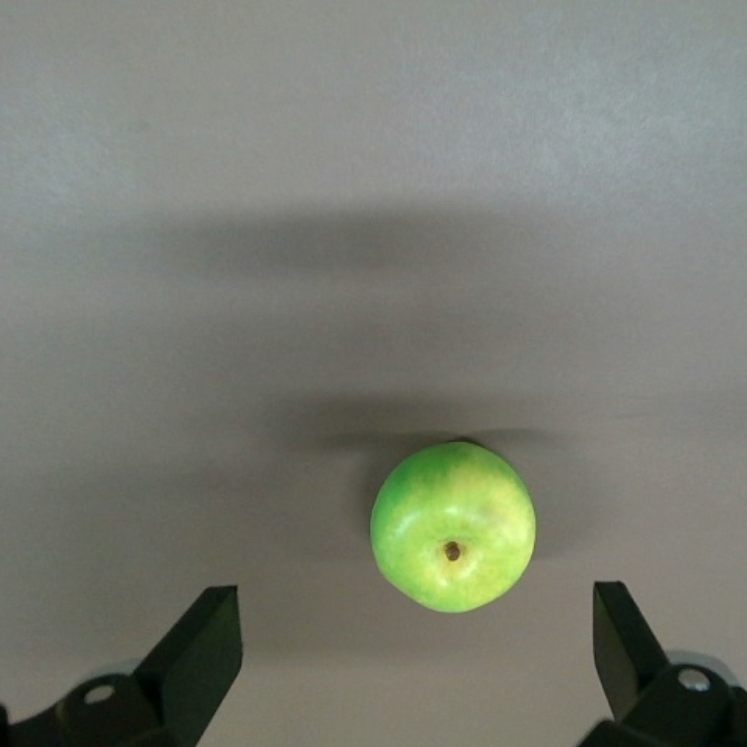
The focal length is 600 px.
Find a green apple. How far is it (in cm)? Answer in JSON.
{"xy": [453, 528], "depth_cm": 27.3}
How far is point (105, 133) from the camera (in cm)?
28.9
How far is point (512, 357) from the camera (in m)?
0.315
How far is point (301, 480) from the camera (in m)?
0.342
